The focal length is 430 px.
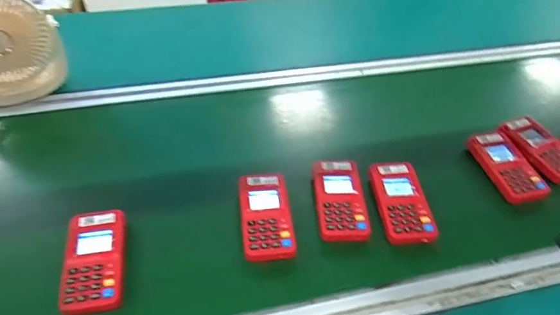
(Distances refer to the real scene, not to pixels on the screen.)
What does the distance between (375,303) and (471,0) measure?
1645mm

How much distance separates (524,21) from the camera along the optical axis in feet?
5.449

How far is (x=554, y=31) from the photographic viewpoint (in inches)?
62.30

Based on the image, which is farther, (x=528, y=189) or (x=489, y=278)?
(x=528, y=189)

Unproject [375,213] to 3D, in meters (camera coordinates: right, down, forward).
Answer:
(0.126, 0.073, 0.565)

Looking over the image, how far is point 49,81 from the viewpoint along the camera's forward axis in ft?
2.291

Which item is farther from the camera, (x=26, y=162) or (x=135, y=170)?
(x=135, y=170)

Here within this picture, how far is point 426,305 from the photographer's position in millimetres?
477

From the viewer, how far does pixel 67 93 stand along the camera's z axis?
0.726m

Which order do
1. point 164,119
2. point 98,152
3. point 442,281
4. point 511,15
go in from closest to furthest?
1. point 442,281
2. point 98,152
3. point 164,119
4. point 511,15

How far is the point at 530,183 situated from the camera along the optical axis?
0.593m

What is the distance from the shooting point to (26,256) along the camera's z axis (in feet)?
2.021

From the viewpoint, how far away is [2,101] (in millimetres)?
672

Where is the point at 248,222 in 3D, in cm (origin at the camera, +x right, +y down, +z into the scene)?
(-3.9, 8.1, 53.1)

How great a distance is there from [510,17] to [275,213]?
160.1 centimetres

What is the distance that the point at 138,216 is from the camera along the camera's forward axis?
84.3 centimetres

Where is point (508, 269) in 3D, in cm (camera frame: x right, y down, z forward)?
(27.2, 13.3, 51.0)

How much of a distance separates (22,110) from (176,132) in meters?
0.273

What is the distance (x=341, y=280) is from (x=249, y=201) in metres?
0.151

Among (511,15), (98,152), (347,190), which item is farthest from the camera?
(511,15)

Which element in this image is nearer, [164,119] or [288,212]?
[288,212]

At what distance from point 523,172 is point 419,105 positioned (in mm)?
1134

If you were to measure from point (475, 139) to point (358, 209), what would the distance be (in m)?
0.241
